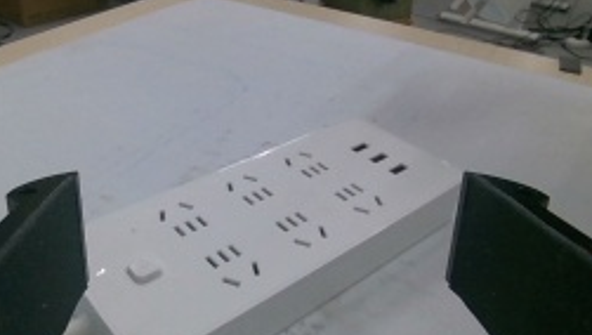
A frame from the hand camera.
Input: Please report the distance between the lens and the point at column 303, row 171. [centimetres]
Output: About 29.0 centimetres
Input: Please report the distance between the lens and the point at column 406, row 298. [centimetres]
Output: About 25.9 centimetres
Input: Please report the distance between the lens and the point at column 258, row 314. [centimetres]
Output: About 20.9 centimetres
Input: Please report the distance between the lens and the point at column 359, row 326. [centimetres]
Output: About 24.0 centimetres
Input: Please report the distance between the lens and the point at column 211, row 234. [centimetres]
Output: About 23.5 centimetres
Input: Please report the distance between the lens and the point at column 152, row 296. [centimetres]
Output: About 19.9 centimetres
